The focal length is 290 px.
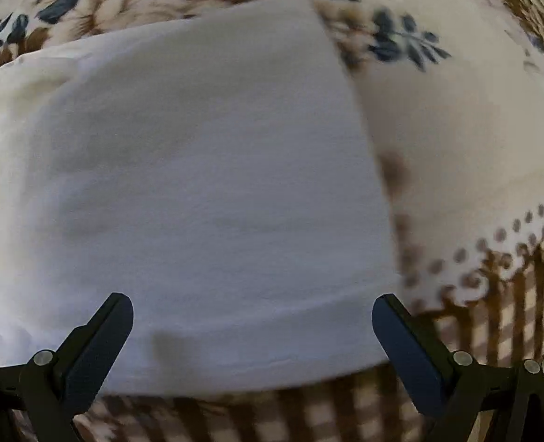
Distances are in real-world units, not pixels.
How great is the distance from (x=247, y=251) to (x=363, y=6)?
189 mm

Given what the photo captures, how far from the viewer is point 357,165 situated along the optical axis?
136 mm

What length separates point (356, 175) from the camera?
0.446 feet

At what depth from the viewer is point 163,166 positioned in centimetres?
13.5

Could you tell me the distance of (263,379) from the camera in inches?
5.12

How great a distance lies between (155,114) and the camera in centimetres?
13.4

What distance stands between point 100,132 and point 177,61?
5.8 centimetres

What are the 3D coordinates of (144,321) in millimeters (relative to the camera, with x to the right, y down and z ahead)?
(-63, 52, 129)

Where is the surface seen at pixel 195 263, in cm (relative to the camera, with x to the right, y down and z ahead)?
(-3.6, 2.0, 13.2)

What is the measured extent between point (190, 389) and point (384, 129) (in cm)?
18.4

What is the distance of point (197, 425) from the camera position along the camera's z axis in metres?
0.137

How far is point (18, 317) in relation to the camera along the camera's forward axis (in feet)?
0.421

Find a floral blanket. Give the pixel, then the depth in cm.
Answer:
(465, 129), 15.9 cm

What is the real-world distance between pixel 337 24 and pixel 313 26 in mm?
37

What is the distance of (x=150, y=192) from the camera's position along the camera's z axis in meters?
0.134
